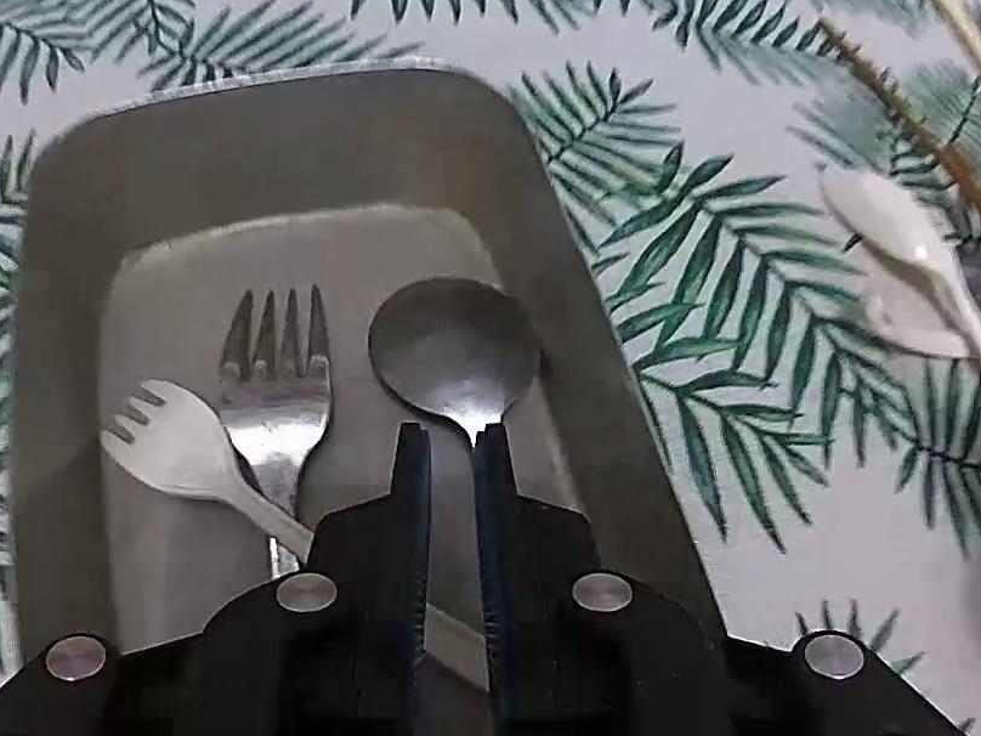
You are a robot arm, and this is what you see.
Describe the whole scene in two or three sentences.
A black gripper reaches over a grey tray holding a metal fork, a metal spoon and a white fork-like utensil. The tray sits on a white cloth printed with green leaves. More white utensils lie on the cloth at the right.
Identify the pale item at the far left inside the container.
A white fork or spork
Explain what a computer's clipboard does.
It temporarily holds copied or cut data so that it can be pasted elsewhere.
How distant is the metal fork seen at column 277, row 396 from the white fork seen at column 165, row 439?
approximately 32mm
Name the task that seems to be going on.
Sorting cutlery with a gripper
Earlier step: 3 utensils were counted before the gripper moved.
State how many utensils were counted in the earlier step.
3 utensils
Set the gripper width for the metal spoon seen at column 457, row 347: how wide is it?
approximately 44mm
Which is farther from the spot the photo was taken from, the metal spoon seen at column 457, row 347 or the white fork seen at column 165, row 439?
the metal spoon
